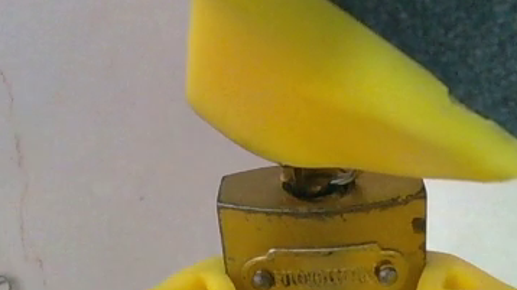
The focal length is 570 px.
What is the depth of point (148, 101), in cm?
26.4
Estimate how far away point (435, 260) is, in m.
0.088
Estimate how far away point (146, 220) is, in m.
0.242
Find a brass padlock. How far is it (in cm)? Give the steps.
Location: (325, 264)
Opposite edges: (224, 257), (425, 257)
Span in the image = 425 - 224 = 201 px
True span ~ 2.9 cm
Depth = focal length * true span / span in the image = 570 * 2.9 / 201 = 8.2 cm
